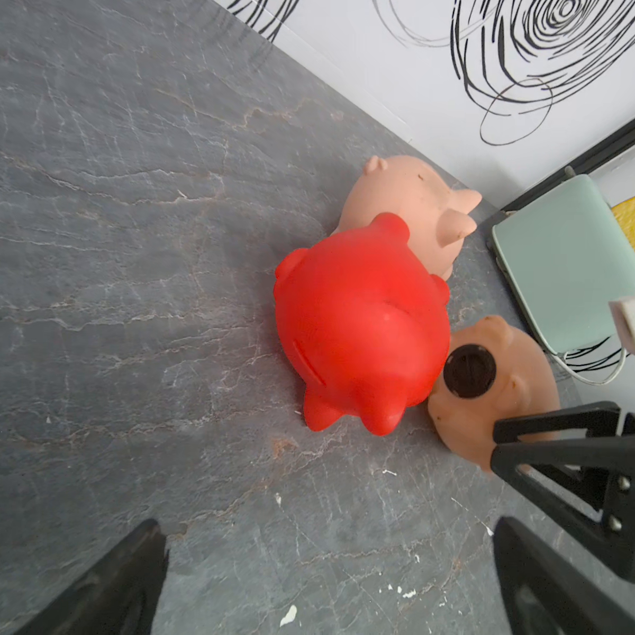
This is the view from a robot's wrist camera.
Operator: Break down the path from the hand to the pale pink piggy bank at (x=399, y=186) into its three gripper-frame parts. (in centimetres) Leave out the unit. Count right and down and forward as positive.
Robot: 5.8, -4.9, 23.9
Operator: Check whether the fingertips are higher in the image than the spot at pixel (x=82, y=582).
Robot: yes
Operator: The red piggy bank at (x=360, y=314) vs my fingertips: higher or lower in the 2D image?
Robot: higher
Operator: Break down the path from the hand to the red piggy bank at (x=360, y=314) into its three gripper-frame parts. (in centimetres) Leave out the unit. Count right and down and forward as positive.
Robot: 1.8, -0.5, 11.0
